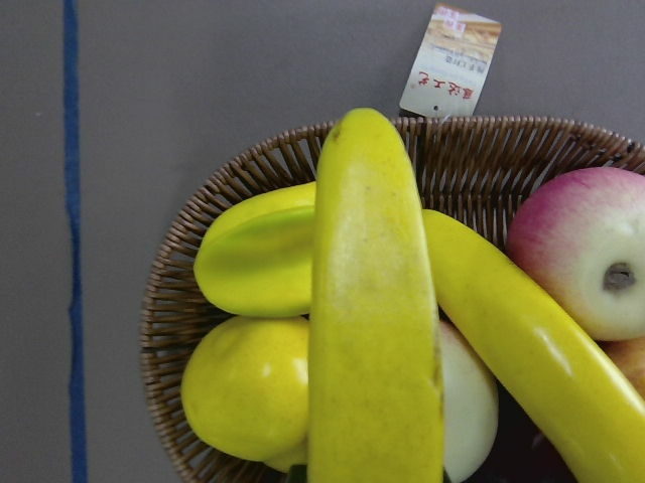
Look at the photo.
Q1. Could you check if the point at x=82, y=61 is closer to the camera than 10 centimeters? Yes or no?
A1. No.

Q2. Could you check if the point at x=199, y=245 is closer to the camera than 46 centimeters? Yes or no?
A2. Yes.

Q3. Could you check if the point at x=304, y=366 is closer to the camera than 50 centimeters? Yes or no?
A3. Yes.

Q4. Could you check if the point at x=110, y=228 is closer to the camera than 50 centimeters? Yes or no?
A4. Yes.

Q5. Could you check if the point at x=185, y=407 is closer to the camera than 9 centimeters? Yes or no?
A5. No.

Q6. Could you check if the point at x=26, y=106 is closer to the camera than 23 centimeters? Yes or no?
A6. No.

